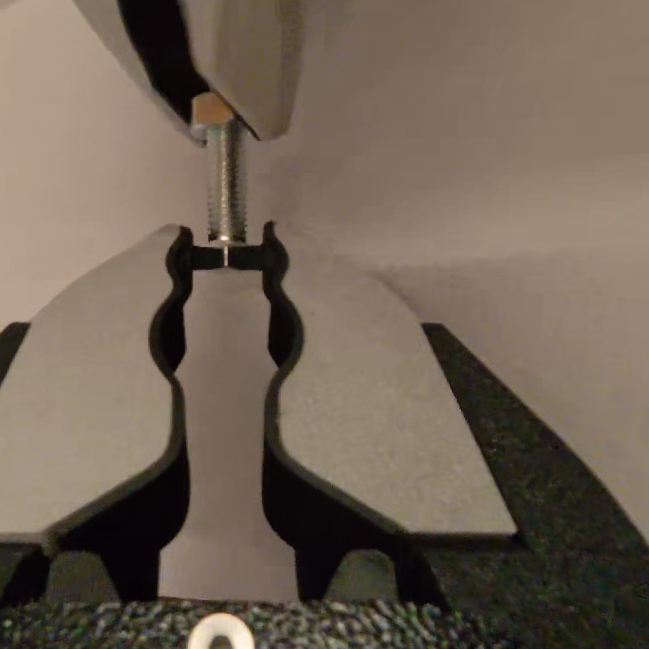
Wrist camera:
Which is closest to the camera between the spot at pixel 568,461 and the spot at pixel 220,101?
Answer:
the spot at pixel 568,461
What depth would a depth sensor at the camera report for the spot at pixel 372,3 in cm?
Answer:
15.6 centimetres
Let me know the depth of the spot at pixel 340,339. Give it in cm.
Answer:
9.6 centimetres
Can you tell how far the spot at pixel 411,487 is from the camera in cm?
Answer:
7.4 centimetres
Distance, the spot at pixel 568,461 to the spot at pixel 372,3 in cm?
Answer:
13.5 centimetres
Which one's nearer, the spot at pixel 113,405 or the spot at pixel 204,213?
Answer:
the spot at pixel 113,405
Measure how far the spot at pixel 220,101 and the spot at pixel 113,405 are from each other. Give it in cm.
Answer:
7.3 centimetres
